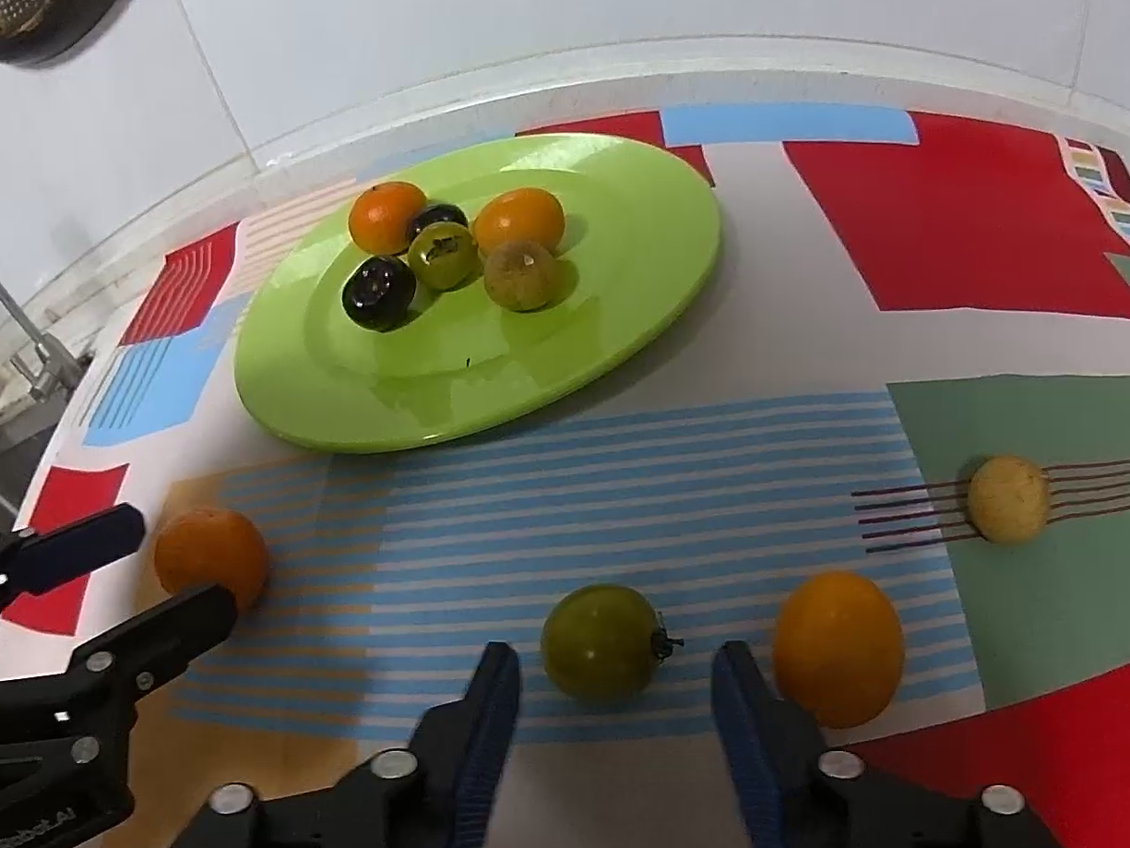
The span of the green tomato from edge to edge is 29 mm.
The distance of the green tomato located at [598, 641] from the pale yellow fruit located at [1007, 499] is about 112 mm.
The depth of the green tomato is 119 mm.
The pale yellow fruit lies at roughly 125 mm from the camera.
